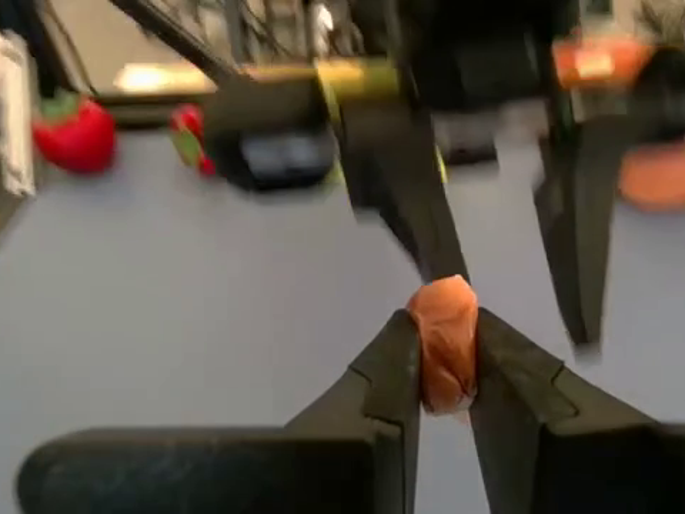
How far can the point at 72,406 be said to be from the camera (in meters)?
0.30

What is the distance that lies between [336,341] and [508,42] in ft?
0.76

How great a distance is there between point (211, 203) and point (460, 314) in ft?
1.29

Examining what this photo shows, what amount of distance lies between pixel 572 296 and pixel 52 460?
0.454ft

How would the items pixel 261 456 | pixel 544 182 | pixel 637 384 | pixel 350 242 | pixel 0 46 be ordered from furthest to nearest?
pixel 0 46
pixel 350 242
pixel 637 384
pixel 544 182
pixel 261 456

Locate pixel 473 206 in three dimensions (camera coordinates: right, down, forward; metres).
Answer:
(0.126, -0.049, 0.440)

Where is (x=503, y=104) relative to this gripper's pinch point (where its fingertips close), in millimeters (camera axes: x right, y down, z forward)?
(32, -69, 42)

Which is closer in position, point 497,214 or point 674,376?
point 674,376

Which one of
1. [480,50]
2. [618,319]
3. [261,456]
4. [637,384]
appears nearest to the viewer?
[261,456]

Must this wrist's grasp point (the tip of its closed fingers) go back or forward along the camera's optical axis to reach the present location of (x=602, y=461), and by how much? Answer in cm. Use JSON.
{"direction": "back", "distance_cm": 6.7}

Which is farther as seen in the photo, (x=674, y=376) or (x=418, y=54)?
(x=674, y=376)

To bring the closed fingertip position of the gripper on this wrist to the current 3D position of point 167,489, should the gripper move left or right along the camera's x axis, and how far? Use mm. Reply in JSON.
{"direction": "left", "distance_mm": 36}

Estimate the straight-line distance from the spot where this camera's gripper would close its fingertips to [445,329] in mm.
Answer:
15

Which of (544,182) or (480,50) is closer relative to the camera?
(480,50)

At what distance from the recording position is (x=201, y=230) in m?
0.43

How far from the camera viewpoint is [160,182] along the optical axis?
483 millimetres

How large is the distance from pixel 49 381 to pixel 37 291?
0.09 meters

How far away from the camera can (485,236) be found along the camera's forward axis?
1.334ft

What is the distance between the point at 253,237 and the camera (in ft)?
1.36

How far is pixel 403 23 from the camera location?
0.515 ft

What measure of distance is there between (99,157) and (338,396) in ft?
1.62

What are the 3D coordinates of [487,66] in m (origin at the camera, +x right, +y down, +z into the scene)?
(0.047, -0.061, 0.146)

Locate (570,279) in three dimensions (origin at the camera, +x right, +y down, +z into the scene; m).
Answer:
(0.073, 0.007, 0.142)

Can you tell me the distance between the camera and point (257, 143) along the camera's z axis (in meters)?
0.16

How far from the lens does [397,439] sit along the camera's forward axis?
6.4 cm

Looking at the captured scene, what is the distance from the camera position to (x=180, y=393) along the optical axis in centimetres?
30.5

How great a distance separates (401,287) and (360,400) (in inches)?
11.90
